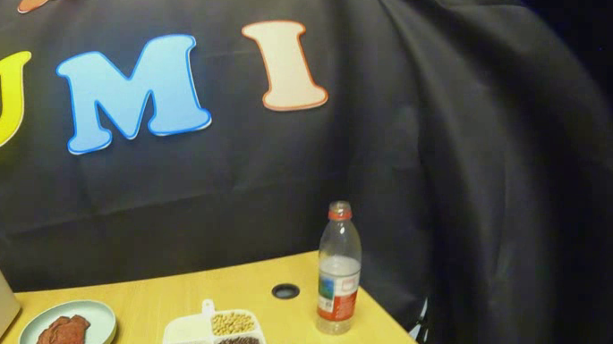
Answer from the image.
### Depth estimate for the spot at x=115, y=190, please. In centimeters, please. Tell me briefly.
In this image, the depth of the spot at x=115, y=190 is roughly 56.4 cm.

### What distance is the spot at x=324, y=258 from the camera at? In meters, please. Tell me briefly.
Seen from the camera, the spot at x=324, y=258 lies at a depth of 0.388 m.

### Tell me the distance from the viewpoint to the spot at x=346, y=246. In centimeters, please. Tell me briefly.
Measured from the camera, the spot at x=346, y=246 is 37.9 cm away.

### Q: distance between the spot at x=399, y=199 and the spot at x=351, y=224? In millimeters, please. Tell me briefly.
The distance from the spot at x=399, y=199 to the spot at x=351, y=224 is 382 mm.

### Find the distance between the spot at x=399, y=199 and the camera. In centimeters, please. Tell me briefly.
Measured from the camera, the spot at x=399, y=199 is 72.6 cm away.

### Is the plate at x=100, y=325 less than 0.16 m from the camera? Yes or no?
No.

